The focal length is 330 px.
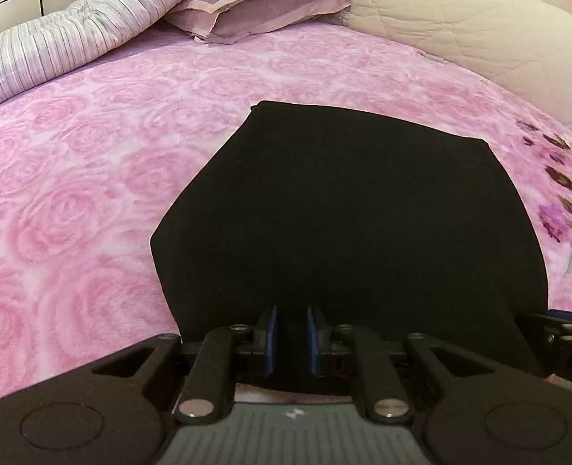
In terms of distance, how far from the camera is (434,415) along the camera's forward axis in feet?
0.181

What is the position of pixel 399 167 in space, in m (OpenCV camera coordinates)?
(0.076, -0.044, 0.211)

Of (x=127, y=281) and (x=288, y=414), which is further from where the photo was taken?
(x=127, y=281)

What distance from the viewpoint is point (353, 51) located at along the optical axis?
0.623 m

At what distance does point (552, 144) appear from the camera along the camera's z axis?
0.398 m

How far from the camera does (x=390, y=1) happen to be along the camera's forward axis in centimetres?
67.6

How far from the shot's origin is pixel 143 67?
51.3 cm

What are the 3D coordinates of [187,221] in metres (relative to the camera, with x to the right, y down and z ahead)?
(-0.054, -0.006, 0.178)

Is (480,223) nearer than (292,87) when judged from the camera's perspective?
Yes

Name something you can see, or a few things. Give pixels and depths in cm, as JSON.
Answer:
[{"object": "flat black knit garment", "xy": [345, 233], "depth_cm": 17.6}, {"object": "pink rose-print bed blanket", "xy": [55, 197], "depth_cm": 26.7}]

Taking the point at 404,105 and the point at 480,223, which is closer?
the point at 480,223

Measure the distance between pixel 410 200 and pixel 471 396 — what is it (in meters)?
0.151

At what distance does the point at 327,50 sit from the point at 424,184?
542 mm

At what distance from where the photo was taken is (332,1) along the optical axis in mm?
748

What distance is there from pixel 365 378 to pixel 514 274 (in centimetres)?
15.2

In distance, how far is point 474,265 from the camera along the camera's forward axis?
0.168 meters

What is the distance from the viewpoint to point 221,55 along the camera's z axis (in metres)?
0.565

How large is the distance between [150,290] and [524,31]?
2.688 feet
